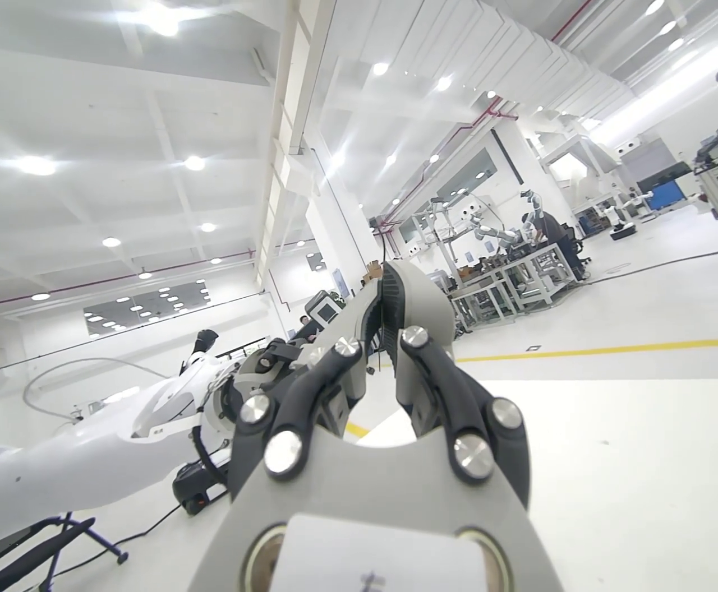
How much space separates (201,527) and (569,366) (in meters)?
3.08

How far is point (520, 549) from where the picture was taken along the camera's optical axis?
0.05m

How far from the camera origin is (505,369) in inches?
91.36

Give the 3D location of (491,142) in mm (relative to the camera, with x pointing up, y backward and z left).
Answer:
(3120, -5759, -2570)

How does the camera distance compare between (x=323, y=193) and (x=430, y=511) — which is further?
(x=323, y=193)

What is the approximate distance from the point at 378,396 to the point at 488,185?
5.24m

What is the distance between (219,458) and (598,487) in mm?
3051

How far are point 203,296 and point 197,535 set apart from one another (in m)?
5.12

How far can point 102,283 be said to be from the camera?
494.3 centimetres

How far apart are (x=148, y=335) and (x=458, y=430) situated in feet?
24.15

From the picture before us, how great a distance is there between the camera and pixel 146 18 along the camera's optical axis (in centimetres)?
208.7

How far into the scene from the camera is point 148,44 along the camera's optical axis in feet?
7.74

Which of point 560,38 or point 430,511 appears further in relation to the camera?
point 560,38

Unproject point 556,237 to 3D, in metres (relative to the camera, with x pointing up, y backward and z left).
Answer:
(0.609, -3.882, -2.745)

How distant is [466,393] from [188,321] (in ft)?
23.54

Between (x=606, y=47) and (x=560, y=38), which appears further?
(x=606, y=47)

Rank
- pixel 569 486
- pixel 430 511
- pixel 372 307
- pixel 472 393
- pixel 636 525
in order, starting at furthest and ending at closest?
pixel 569 486
pixel 636 525
pixel 372 307
pixel 472 393
pixel 430 511

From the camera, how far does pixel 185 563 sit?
160.8cm

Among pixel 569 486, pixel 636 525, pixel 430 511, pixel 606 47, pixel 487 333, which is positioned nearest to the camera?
pixel 430 511

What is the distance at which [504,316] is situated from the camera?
3.90 meters

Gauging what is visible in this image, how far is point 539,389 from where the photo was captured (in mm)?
554

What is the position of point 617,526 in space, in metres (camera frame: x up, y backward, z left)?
(-0.256, -0.254, -0.243)

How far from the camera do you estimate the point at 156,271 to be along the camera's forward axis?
534.0cm
